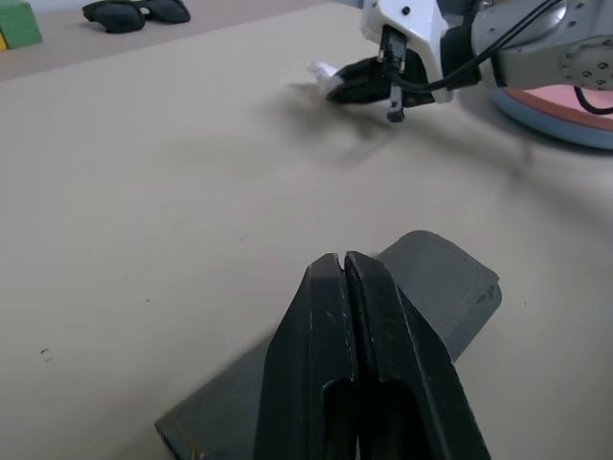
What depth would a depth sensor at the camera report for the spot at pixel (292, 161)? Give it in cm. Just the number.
28.8

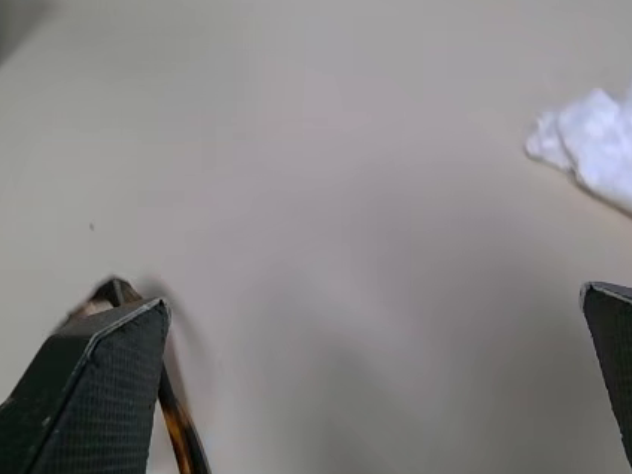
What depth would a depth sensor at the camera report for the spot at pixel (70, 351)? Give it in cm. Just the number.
7.0

